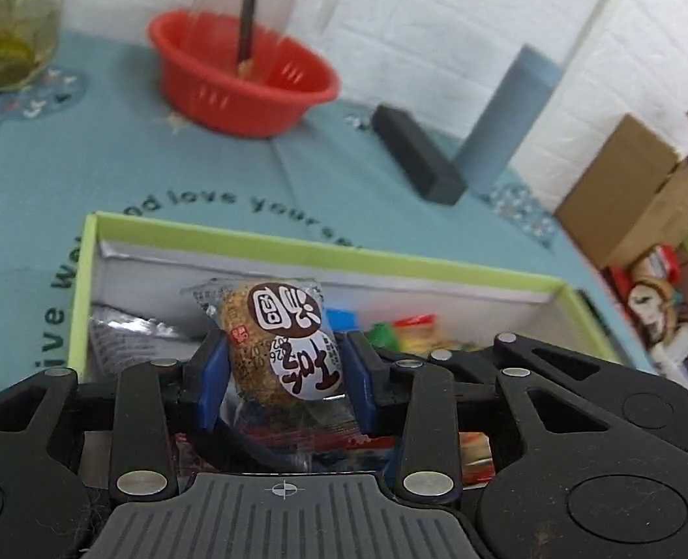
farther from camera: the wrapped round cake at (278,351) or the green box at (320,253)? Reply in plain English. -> Given the wrapped round cake at (278,351) and the green box at (320,253), the farther one from the lens is the green box.
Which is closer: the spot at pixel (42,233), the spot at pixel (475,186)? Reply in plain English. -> Measured from the camera, the closer of the spot at pixel (42,233) and the spot at pixel (475,186) is the spot at pixel (42,233).
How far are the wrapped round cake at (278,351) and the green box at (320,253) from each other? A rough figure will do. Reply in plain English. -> The wrapped round cake at (278,351) and the green box at (320,253) sit about 8 centimeters from each other.
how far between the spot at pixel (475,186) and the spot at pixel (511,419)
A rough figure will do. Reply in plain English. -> As the crow flies, the spot at pixel (475,186) to the spot at pixel (511,419) is 51 centimeters.
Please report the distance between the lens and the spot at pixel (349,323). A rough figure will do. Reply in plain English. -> Along the camera's viewing axis, the spot at pixel (349,323) is 24 centimeters out.
